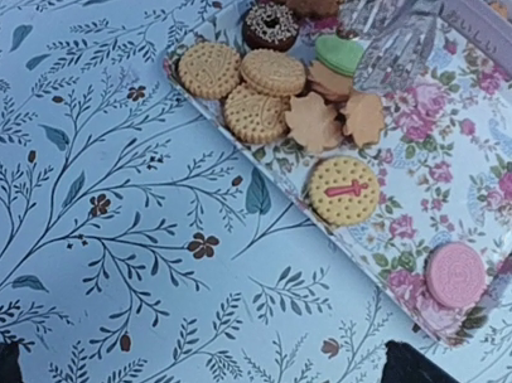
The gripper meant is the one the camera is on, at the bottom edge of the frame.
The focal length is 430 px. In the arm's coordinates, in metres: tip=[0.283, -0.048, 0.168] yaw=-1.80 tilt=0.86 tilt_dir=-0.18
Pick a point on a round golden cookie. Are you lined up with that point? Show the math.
Round golden cookie: pixel (208, 66)
Where the gripper would land if lowered vertically: (217, 349)
Error right in the picture ≈ -0.004 m
Error up in the picture ≈ 0.194 m
Picture right, in the arm's axes = (cos(yaw), sin(yaw)) = (cos(-1.80), sin(-1.80)) = (-0.227, -0.974)
Picture up, in the arm's axes = (-sin(yaw), cos(yaw)) = (0.974, -0.227)
Move = error right · picture right + error up · picture up = -0.004 · (-0.227, -0.974) + 0.194 · (0.974, -0.227) = (0.190, -0.040) m
Target = tip + move = (0.283, -0.048) + (0.190, -0.040) = (0.473, -0.088) m
Length of the move = √(0.190² + (-0.040)²) = 0.194 m
Lined up (within 0.02 m)? 0.194 ≥ 0.02, so no
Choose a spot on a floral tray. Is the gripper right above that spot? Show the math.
Floral tray: pixel (472, 161)
Where the gripper would land if lowered vertically: (217, 349)
Error right in the picture ≈ 0.192 m
Error up in the picture ≈ 0.117 m
Picture right, in the arm's axes = (cos(yaw), sin(yaw)) = (cos(-1.80), sin(-1.80)) = (-0.227, -0.974)
Picture up, in the arm's axes = (-sin(yaw), cos(yaw)) = (0.974, -0.227)
Move = error right · picture right + error up · picture up = 0.192 · (-0.227, -0.974) + 0.117 · (0.974, -0.227) = (0.070, -0.214) m
Target = tip + move = (0.283, -0.048) + (0.070, -0.214) = (0.353, -0.262) m
Length of the move = √(0.070² + (-0.214)²) = 0.225 m
Lined up (within 0.02 m)? 0.225 ≥ 0.02, so no
